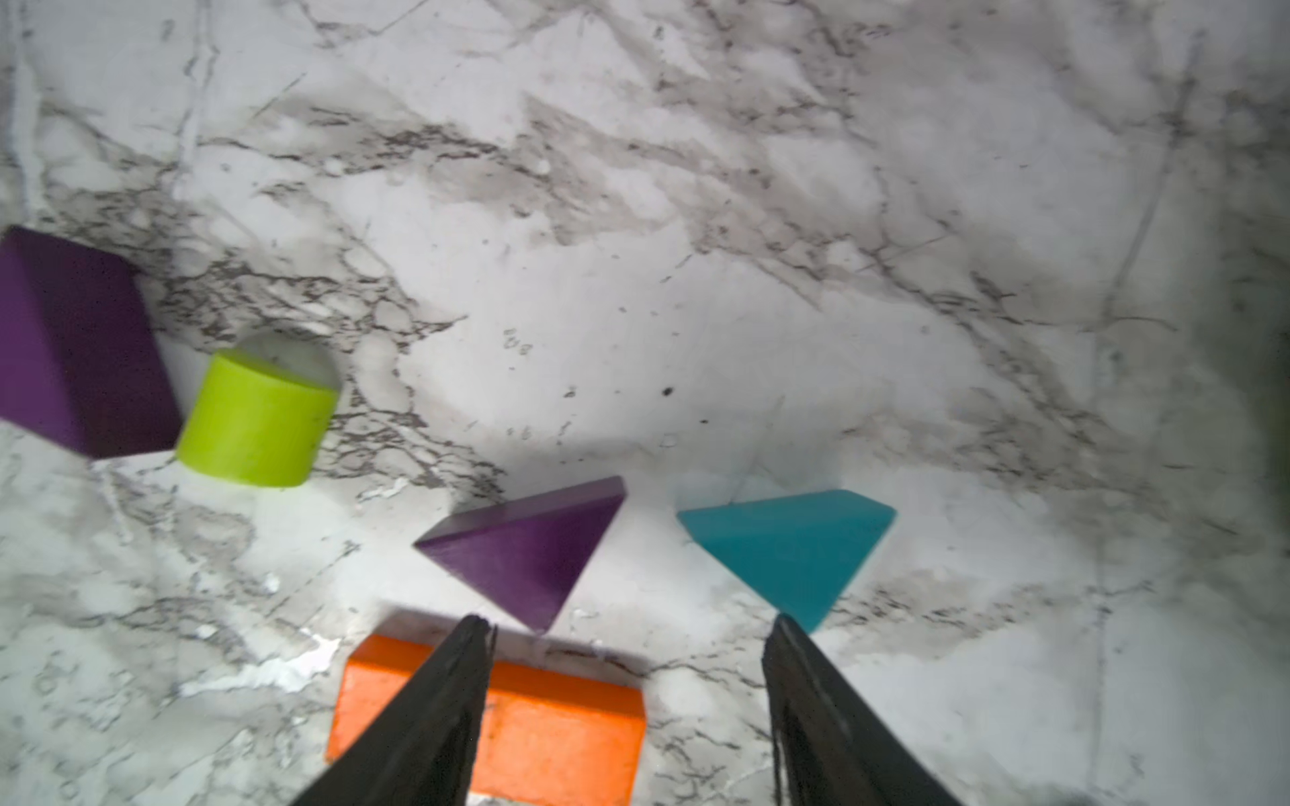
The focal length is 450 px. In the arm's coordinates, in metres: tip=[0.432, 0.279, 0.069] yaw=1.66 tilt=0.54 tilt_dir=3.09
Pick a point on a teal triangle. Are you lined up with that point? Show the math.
Teal triangle: at (795, 544)
Going straight down, the gripper lands at: (621, 573)
Gap right in the image ~ 0.046 m
Gap up in the image ~ 0.015 m
Image right, in the arm's axes = (cos(yaw), sin(yaw)) = (cos(1.66), sin(1.66)) = (-0.089, 0.996)
Image up, in the arm's axes = (-sin(yaw), cos(yaw)) = (-0.996, -0.089)
Move = gap right * image right + gap up * image up = 0.046 * (-0.089, 0.996) + 0.015 * (-0.996, -0.089) = (-0.019, 0.044) m
Goal = tip + move = (0.432, 0.279) + (-0.019, 0.044) = (0.413, 0.323) m
Distance to move = sqrt((-0.019)**2 + 0.044**2) = 0.048 m
Lined up (within 0.02 m)? 0.048 >= 0.02, so no
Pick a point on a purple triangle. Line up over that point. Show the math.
Purple triangle: at (517, 549)
Going straight down, the gripper lands at: (621, 573)
Gap right in the image ~ -0.030 m
Gap up in the image ~ 0.013 m
Image right, in the arm's axes = (cos(yaw), sin(yaw)) = (cos(1.66), sin(1.66)) = (-0.089, 0.996)
Image up, in the arm's axes = (-sin(yaw), cos(yaw)) = (-0.996, -0.089)
Move = gap right * image right + gap up * image up = -0.030 * (-0.089, 0.996) + 0.013 * (-0.996, -0.089) = (-0.010, -0.031) m
Goal = tip + move = (0.432, 0.279) + (-0.010, -0.031) = (0.422, 0.248) m
Distance to move = sqrt((-0.010)**2 + (-0.031)**2) = 0.033 m
Lined up already (within 0.02 m)? 0.033 >= 0.02, so no
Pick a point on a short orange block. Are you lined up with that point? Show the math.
Short orange block: at (562, 734)
Going straight down, the gripper lands at: (621, 573)
Gap right in the image ~ -0.018 m
Gap up in the image ~ -0.041 m
Image right, in the arm's axes = (cos(yaw), sin(yaw)) = (cos(1.66), sin(1.66)) = (-0.089, 0.996)
Image up, in the arm's axes = (-sin(yaw), cos(yaw)) = (-0.996, -0.089)
Move = gap right * image right + gap up * image up = -0.018 * (-0.089, 0.996) + (-0.041) * (-0.996, -0.089) = (0.042, -0.014) m
Goal = tip + move = (0.432, 0.279) + (0.042, -0.014) = (0.474, 0.265) m
Distance to move = sqrt(0.042**2 + (-0.014)**2) = 0.044 m
Lined up (within 0.02 m)? 0.044 >= 0.02, so no
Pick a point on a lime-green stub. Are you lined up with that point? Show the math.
Lime-green stub: at (262, 412)
Going straight down, the gripper lands at: (621, 573)
Gap right in the image ~ -0.102 m
Gap up in the image ~ 0.047 m
Image right, in the arm's axes = (cos(yaw), sin(yaw)) = (cos(1.66), sin(1.66)) = (-0.089, 0.996)
Image up, in the arm's axes = (-sin(yaw), cos(yaw)) = (-0.996, -0.089)
Move = gap right * image right + gap up * image up = -0.102 * (-0.089, 0.996) + 0.047 * (-0.996, -0.089) = (-0.038, -0.106) m
Goal = tip + move = (0.432, 0.279) + (-0.038, -0.106) = (0.394, 0.173) m
Distance to move = sqrt((-0.038)**2 + (-0.106)**2) = 0.113 m
Lined up (within 0.02 m)? 0.113 >= 0.02, so no
